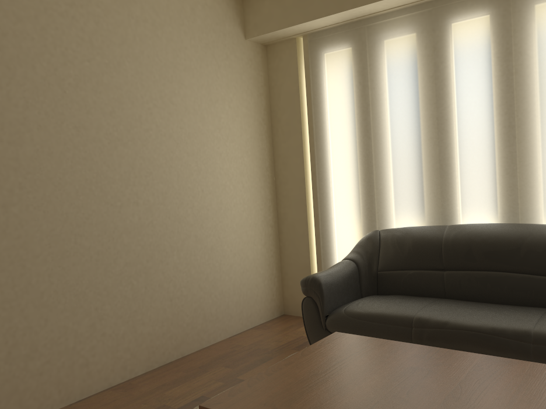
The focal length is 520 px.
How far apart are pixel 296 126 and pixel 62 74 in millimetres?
2180

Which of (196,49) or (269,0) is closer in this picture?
(196,49)

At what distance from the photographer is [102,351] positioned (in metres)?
3.44

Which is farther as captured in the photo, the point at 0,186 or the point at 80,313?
the point at 80,313

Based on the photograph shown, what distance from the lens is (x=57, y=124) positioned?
322 centimetres

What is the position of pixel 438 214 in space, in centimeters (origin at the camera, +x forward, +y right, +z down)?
(403, 128, 8)

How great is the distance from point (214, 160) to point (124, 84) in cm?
102

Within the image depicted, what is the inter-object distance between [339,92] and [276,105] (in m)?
0.70

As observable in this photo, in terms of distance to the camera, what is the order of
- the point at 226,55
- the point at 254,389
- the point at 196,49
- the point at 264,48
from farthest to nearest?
the point at 264,48 > the point at 226,55 > the point at 196,49 > the point at 254,389

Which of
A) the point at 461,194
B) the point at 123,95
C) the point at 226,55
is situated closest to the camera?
the point at 123,95

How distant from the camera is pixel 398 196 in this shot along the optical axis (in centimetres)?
422

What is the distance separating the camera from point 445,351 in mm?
2433

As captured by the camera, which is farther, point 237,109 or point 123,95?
point 237,109

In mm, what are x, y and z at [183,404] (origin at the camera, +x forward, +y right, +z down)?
(3142, -547, 1223)

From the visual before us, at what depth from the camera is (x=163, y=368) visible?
3779 mm

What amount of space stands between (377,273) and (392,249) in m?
0.22

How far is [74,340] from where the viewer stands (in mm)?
3280

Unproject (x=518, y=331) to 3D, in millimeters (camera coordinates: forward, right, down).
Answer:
(2783, 1312, 677)

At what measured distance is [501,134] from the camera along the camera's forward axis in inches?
146

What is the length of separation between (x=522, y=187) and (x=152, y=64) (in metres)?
2.80

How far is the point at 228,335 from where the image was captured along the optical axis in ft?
14.5

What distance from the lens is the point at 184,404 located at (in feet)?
10.3

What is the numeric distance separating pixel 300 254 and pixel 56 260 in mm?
2331
